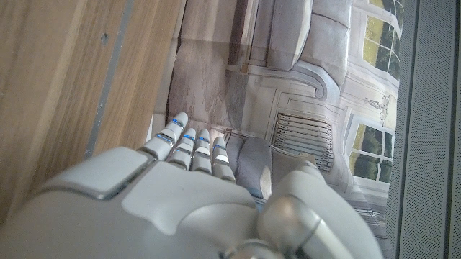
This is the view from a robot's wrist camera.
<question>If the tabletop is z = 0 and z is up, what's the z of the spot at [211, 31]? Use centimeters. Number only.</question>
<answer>11.6</answer>
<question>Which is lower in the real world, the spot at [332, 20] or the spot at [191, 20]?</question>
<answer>spot at [191, 20]</answer>
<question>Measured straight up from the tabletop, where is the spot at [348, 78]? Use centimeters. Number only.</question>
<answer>56.4</answer>
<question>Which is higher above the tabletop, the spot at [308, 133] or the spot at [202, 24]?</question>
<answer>spot at [308, 133]</answer>
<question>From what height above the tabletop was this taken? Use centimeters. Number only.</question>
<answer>14.0</answer>
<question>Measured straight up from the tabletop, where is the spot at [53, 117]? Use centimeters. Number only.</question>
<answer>0.0</answer>
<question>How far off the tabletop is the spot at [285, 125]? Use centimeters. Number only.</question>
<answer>39.2</answer>
